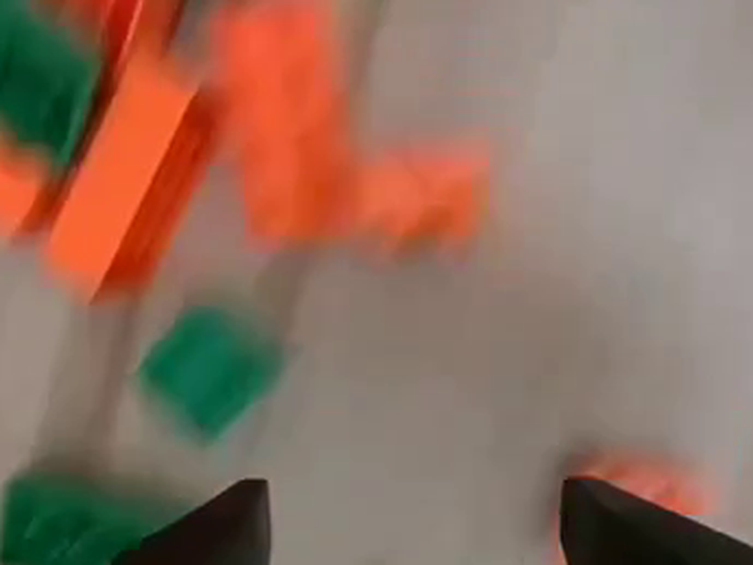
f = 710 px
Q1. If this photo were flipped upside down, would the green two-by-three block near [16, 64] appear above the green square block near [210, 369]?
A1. no

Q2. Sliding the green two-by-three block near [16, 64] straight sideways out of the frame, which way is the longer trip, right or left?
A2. right

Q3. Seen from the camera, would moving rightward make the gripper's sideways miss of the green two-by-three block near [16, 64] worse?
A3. yes

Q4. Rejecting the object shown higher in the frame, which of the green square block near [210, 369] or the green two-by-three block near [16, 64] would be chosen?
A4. the green square block

